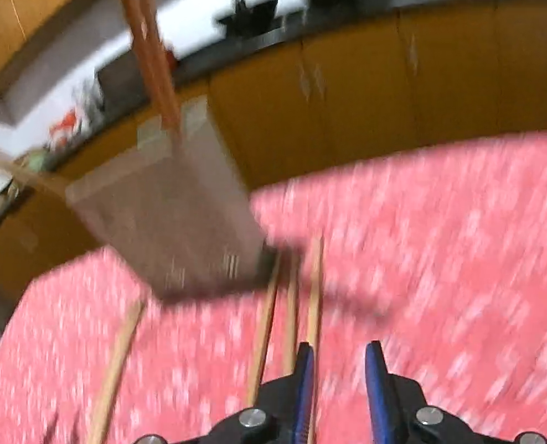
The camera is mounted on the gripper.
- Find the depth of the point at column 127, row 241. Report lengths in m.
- Its depth is about 0.271 metres.
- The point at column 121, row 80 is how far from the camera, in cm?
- Close to 176.4 centimetres.
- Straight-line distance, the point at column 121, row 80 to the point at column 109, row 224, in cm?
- Just about 190.2 centimetres.
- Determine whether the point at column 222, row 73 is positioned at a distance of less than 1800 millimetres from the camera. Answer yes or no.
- Yes.
